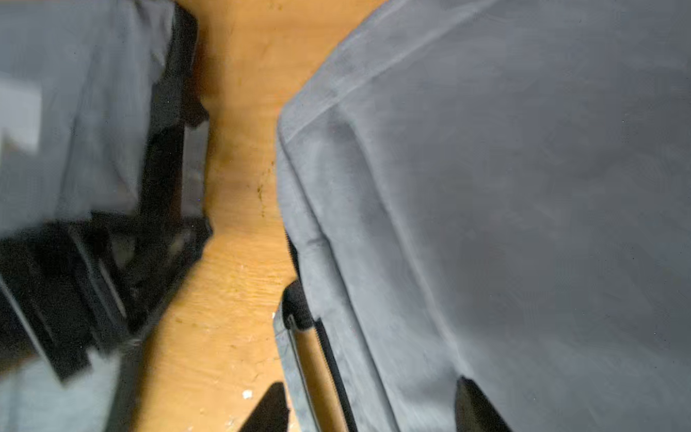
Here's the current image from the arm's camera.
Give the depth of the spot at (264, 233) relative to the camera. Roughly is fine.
11 inches
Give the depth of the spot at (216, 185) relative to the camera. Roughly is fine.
12 inches
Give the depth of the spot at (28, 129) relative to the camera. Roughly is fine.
7 inches
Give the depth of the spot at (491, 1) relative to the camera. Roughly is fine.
8 inches
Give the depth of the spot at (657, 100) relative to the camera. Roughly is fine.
7 inches
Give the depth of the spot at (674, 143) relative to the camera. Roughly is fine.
6 inches
